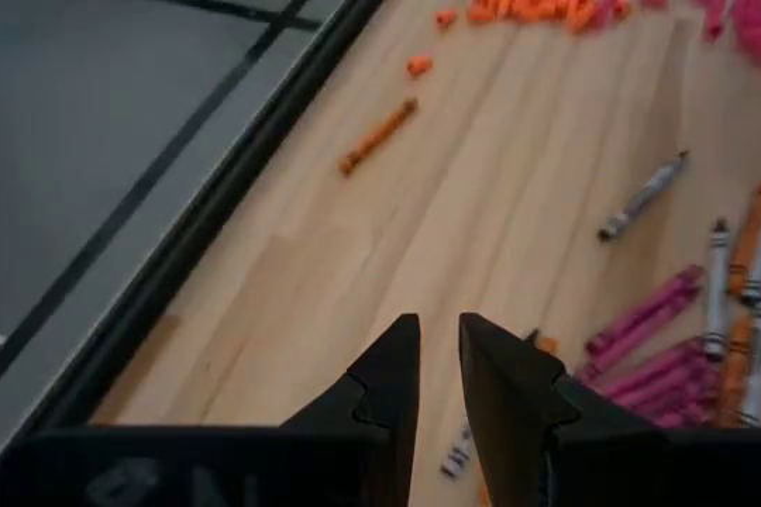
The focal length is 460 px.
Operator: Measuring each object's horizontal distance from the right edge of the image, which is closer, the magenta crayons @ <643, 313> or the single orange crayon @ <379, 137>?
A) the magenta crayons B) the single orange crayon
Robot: A
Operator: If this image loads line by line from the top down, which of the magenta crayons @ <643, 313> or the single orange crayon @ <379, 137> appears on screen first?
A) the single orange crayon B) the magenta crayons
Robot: A
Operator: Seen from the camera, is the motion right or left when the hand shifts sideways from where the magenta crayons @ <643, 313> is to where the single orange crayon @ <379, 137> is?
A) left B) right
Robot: A
